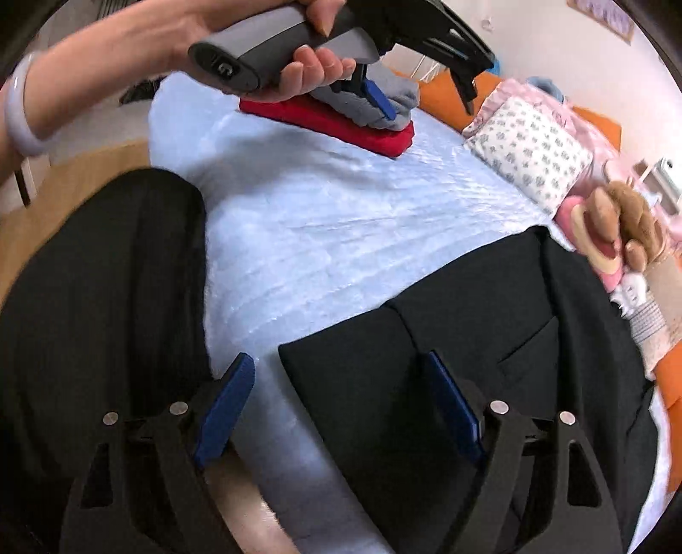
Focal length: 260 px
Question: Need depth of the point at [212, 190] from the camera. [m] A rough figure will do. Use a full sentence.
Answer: From the lens, the point at [212, 190] is about 0.19 m away.

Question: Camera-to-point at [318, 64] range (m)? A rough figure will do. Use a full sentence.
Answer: Seen from the camera, the point at [318, 64] lies at a depth of 0.12 m.

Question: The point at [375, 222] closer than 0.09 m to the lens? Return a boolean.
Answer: false

